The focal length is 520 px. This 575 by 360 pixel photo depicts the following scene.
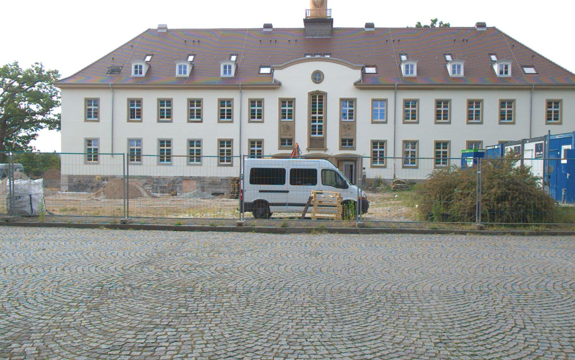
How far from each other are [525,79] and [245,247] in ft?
149

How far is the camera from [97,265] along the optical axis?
8575mm

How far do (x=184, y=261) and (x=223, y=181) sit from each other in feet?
135

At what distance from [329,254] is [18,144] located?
81301mm

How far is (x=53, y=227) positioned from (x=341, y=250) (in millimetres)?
9230

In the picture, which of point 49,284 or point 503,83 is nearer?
point 49,284

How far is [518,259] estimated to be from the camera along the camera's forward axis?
9.45 m

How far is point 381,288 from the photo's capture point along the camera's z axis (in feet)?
23.3

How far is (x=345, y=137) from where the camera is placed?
49.1 metres

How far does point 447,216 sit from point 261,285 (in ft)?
35.4

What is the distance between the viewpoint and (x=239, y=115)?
163 ft

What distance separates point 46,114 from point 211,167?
41.9 meters

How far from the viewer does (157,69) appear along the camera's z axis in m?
52.2

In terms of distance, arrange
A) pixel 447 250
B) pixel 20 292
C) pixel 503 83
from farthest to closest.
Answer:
pixel 503 83 > pixel 447 250 > pixel 20 292

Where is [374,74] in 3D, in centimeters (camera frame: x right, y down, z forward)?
(845, -980, 5006)

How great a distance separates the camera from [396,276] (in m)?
7.90

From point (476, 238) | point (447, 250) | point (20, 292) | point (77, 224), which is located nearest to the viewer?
point (20, 292)

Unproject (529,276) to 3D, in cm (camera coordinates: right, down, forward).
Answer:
(367, 139, 780)

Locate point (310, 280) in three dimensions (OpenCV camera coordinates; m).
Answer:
(0.34, 1.38, 7.44)

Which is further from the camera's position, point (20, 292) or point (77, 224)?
point (77, 224)

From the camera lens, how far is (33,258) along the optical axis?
9.05 m

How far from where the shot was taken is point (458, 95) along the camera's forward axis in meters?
48.4

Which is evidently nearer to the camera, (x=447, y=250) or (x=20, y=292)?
(x=20, y=292)
